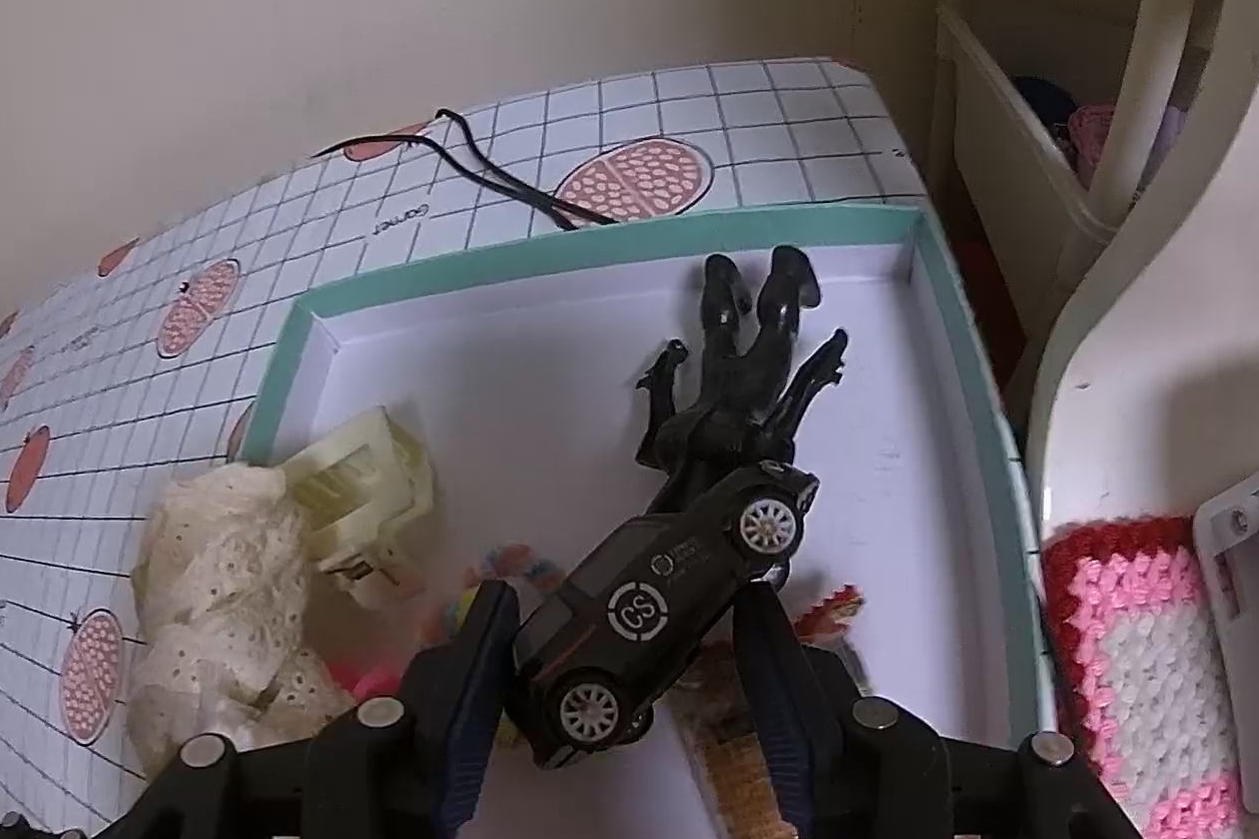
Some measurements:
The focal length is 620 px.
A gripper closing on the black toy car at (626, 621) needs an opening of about 2.5 centimetres.
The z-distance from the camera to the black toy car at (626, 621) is 10.1 centimetres.
